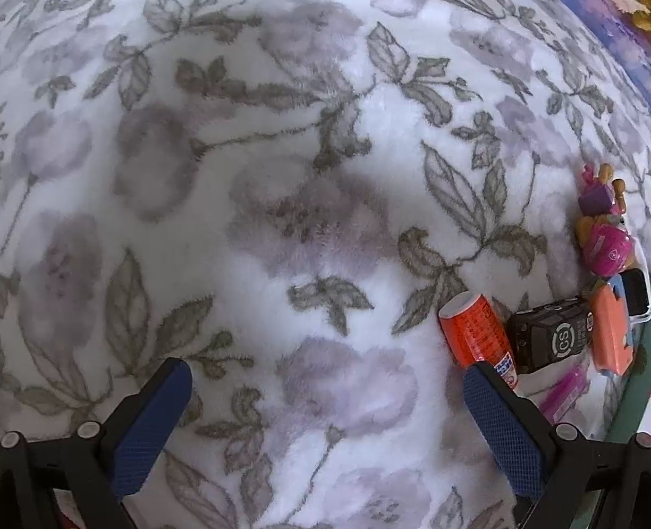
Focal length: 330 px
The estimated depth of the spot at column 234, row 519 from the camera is 12.0 cm.
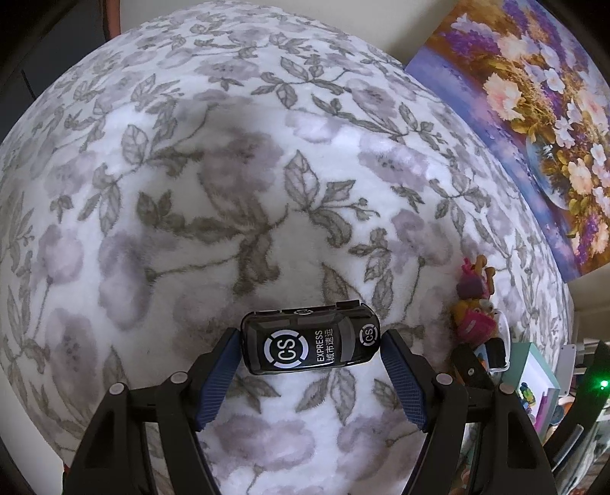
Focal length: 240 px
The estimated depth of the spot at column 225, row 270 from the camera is 13.5 cm.
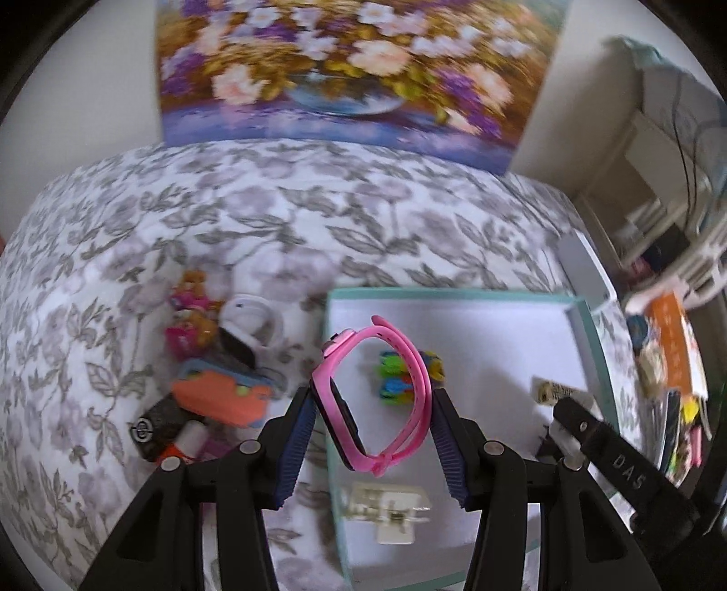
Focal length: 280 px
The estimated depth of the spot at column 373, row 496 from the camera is 14.8 cm.
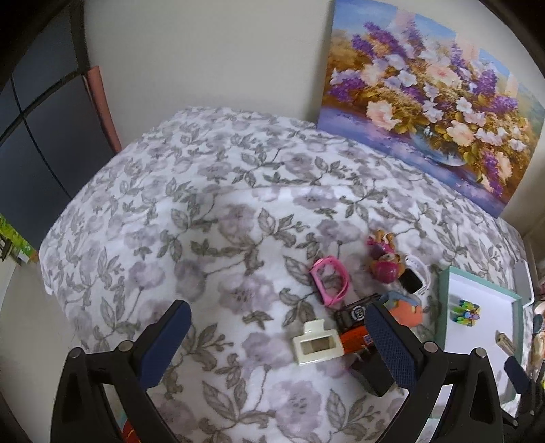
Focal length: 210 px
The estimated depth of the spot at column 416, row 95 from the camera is 30.0 cm.
